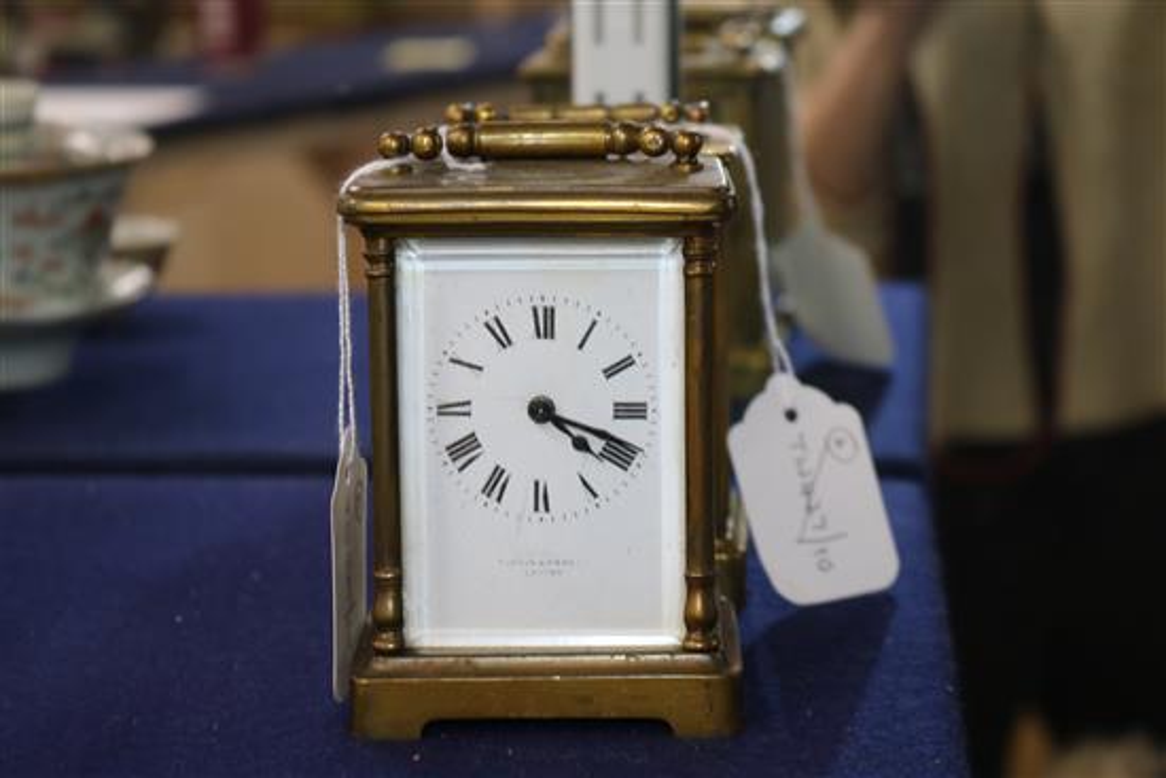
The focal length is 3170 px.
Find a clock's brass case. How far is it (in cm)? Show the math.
Pixel: (550, 210)
Edge pixels: (537, 126), (550, 715)
Size in pixels = √((550 − 537)² + (715 − 126)²) = 589 px
Physical size ≈ 12.9 cm
Depth = focal length × physical size / size in pixels = 3170 × 12.9 / 589 = 69.4 cm
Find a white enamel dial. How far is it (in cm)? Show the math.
Pixel: (541, 444)
Edge pixels: (537, 240), (545, 647)
Size in pixels = √((545 − 537)² + (647 − 240)²) = 407 px
Physical size ≈ 8.9 cm
Depth = focal length × physical size / size in pixels = 3170 × 8.9 / 407 = 69.3 cm
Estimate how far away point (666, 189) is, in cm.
67.7
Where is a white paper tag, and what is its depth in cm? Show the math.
Pixel: (348, 560)
Edge pixels: (342, 700), (350, 429)
Size in pixels = √((350 − 342)² + (700 − 429)²) = 271 px
Physical size ≈ 6.1 cm
Depth = focal length × physical size / size in pixels = 3170 × 6.1 / 271 = 71.4 cm
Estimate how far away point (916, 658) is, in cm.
73.9
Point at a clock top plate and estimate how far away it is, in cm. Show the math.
Pixel: (541, 196)
Edge pixels: (338, 204), (732, 196)
Size in pixels = √((732 − 338)² + (204 − 196)²) = 394 px
Physical size ≈ 8.4 cm
Depth = focal length × physical size / size in pixels = 3170 × 8.4 / 394 = 67.6 cm
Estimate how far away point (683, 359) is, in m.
0.691
